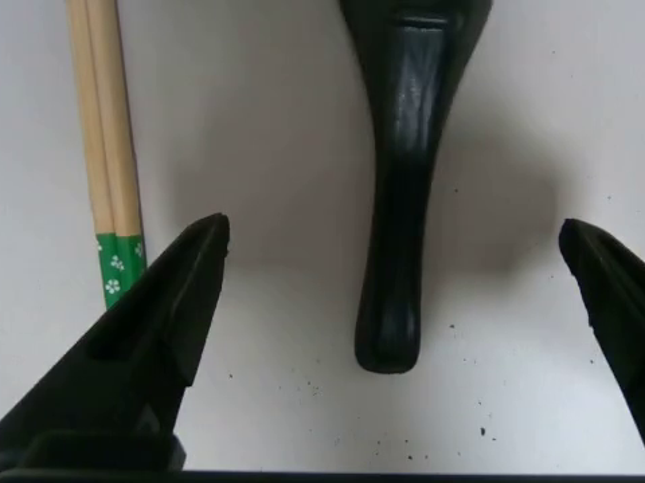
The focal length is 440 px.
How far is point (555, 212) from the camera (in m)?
0.148
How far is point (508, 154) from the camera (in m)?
0.144
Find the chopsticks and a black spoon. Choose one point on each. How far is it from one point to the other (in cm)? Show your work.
Chopsticks: pixel (105, 136), depth ~ 13.7 cm
Black spoon: pixel (401, 136), depth ~ 12.7 cm
Gap across the image ~ 9.1 cm
Depth gap = 13.7 - 12.7 = 1.0 cm
Distance = sqrt(gap across the image**2 + depth gap**2) = sqrt(9.1**2 + 1.0**2) = 9.2 cm
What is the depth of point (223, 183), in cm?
14.5
